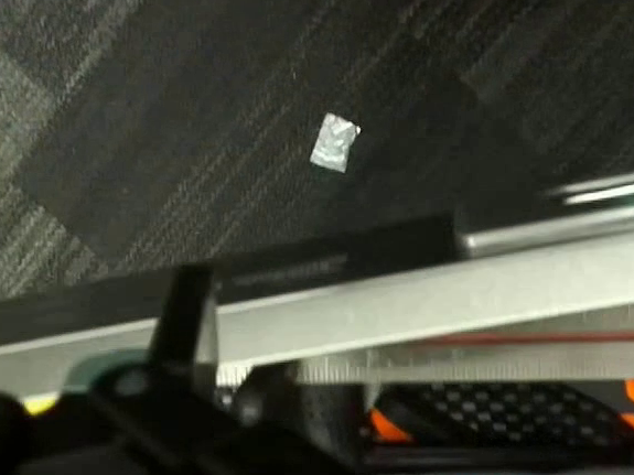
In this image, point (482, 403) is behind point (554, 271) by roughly 54 mm.
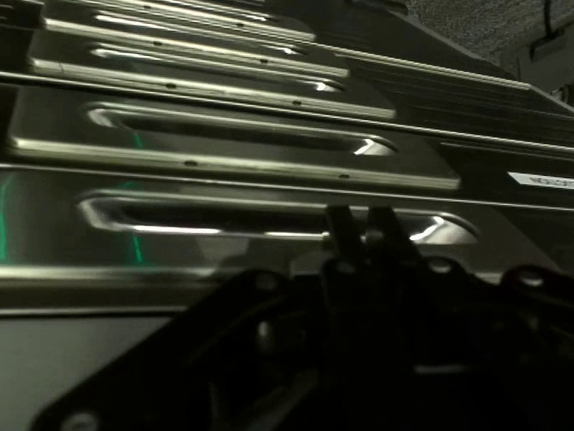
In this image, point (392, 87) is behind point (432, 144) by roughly 69 mm.
